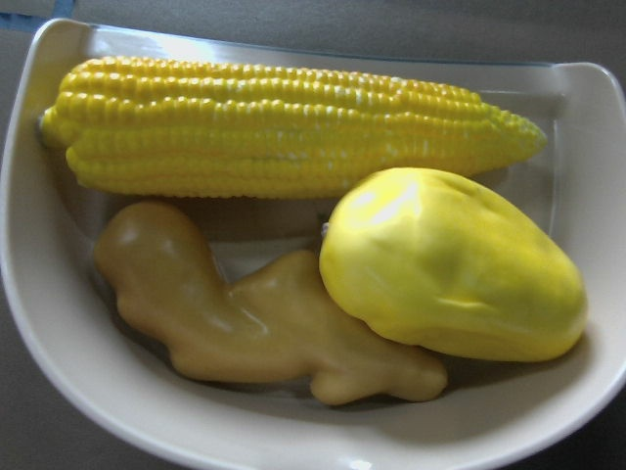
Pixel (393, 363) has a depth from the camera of 0.157m.
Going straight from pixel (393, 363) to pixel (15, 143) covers 0.150m.
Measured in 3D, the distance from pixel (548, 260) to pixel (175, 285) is 0.125m.
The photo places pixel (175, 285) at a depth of 0.157m.
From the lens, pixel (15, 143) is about 0.155m away.
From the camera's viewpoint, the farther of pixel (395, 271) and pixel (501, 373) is pixel (501, 373).
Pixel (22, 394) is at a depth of 0.198m.
